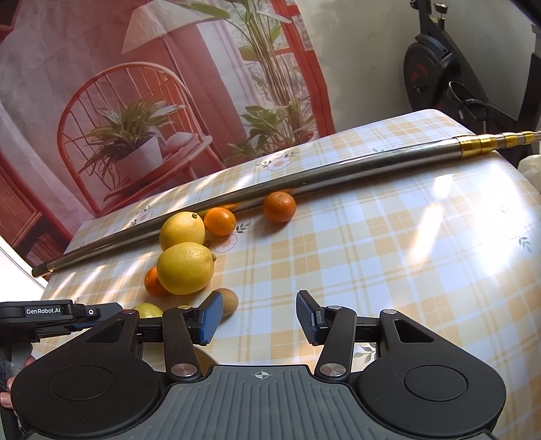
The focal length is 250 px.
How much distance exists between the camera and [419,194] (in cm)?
23.8

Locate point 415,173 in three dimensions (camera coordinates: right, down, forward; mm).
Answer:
(191, -77, 261)

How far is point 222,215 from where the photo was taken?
0.977 ft

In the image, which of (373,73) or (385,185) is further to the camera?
(373,73)

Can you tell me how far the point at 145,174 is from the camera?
666 millimetres

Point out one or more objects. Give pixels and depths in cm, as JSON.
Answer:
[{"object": "checked tablecloth", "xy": [389, 257], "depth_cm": 20.8}]

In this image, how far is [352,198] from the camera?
0.903ft

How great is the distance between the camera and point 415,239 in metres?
0.208

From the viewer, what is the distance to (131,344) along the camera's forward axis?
65 mm

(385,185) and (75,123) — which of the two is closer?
(385,185)

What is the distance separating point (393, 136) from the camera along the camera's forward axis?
0.334 meters

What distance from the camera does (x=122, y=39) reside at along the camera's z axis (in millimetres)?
432

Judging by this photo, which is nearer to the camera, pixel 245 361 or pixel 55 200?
pixel 245 361

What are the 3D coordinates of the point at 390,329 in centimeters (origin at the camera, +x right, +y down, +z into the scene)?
(4.5, 3.2, 7.4)

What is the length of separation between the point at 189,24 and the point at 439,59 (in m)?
0.873

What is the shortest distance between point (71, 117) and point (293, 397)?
0.740 meters

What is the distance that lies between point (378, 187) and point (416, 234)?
0.273ft

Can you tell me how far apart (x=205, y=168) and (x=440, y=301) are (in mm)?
726
